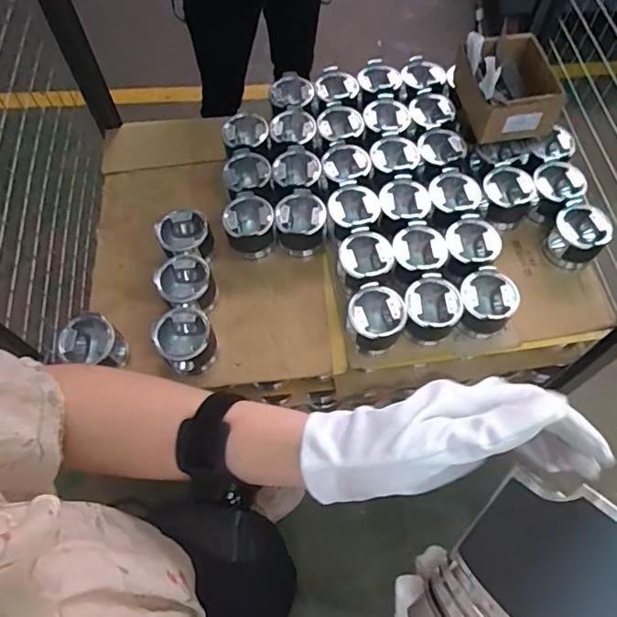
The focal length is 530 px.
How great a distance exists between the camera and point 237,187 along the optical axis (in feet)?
3.41

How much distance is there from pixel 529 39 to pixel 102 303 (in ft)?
3.30

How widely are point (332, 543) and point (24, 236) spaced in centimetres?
103.5

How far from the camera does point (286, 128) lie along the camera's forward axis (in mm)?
1115

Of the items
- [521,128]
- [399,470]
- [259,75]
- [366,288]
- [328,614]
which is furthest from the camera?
[259,75]

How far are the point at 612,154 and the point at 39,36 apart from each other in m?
1.15

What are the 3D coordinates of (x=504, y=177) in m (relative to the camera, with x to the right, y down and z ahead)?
(0.391, -0.262, 1.048)

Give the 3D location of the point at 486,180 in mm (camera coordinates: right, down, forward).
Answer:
(352, -253, 1041)

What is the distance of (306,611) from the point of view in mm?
1290

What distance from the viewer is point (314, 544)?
54.28 inches

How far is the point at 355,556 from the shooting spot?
1334 mm

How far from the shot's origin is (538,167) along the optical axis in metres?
1.04

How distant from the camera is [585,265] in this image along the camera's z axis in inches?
40.90

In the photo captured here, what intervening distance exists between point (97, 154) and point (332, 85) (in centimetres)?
55.7

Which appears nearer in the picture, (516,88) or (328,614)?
(516,88)

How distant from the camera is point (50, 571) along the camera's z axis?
9.31 inches

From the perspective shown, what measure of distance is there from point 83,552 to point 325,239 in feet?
2.69

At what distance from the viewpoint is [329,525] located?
4.579 ft

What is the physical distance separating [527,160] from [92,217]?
3.004 feet

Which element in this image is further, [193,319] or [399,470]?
[193,319]

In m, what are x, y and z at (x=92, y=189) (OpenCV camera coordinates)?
(-0.469, -0.258, 1.144)

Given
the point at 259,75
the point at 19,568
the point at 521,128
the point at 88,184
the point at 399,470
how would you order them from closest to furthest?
the point at 19,568 < the point at 399,470 < the point at 521,128 < the point at 88,184 < the point at 259,75

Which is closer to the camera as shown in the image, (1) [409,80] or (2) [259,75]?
(1) [409,80]
